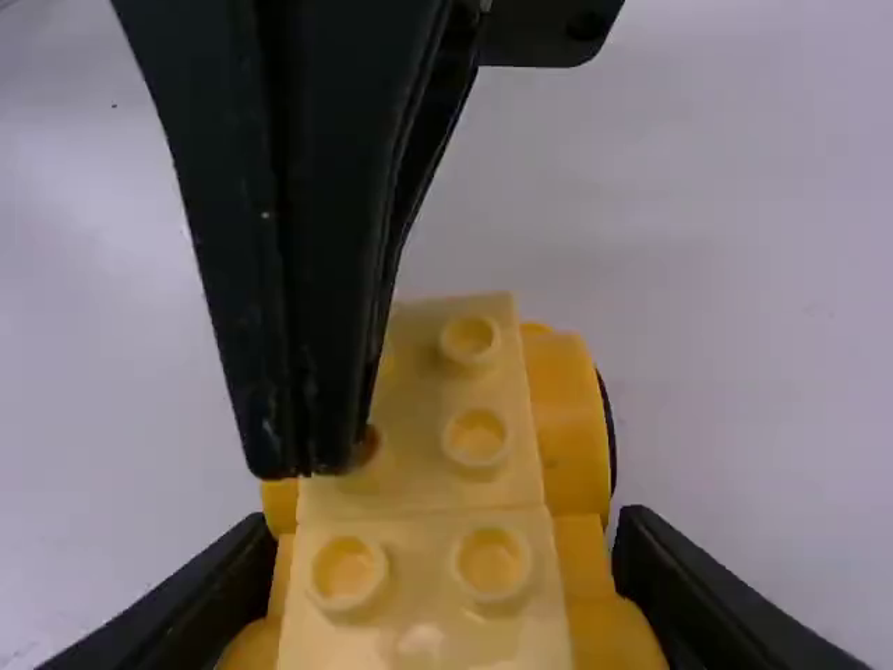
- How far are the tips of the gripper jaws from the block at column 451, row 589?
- 1.3 inches
